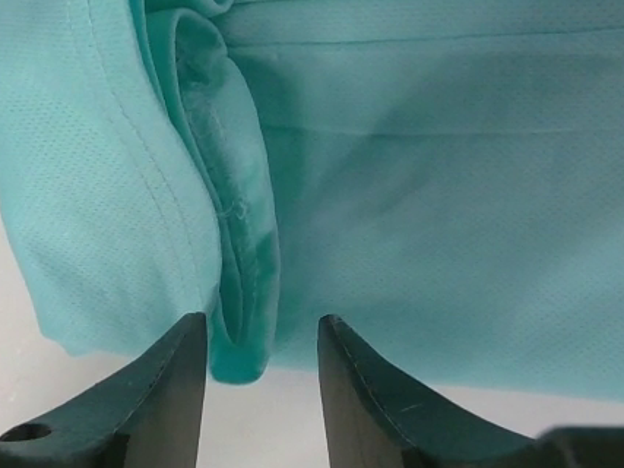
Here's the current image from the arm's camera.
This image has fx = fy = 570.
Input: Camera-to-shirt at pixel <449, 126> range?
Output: 5.9 inches
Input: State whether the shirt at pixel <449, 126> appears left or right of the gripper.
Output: Right
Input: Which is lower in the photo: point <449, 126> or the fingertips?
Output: The fingertips
